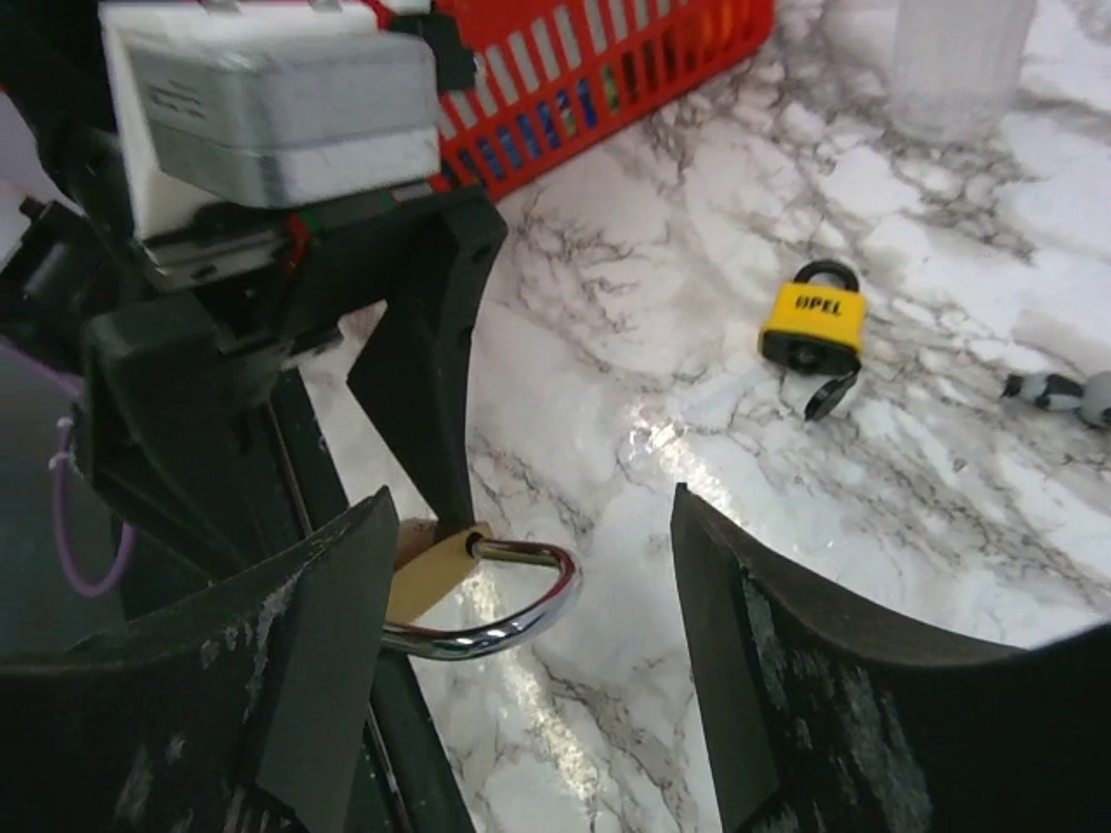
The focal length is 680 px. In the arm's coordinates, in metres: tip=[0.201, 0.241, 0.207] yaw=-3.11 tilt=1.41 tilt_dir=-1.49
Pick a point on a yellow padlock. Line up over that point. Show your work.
Yellow padlock: pixel (813, 323)
Where the gripper would land: (592, 577)
Gap right in the image: about 0.088 m
Gap up in the image: about 0.149 m
Image right, in the arm's axes = (cos(yaw), sin(yaw)) = (cos(-3.11), sin(-3.11)) = (-1.000, -0.032)
Image up, in the arm's axes = (-sin(yaw), cos(yaw)) = (0.032, -1.000)
Move = gap right * image right + gap up * image up = 0.088 * (-1.000, -0.032) + 0.149 * (0.032, -1.000) = (-0.083, -0.152) m
Target = tip + move = (0.201, 0.241) + (-0.083, -0.152) = (0.118, 0.089) m
Distance to move = sqrt((-0.083)^2 + (-0.152)^2) = 0.173 m
Already lined up (within 0.02 m)? 0.173 >= 0.02, so no
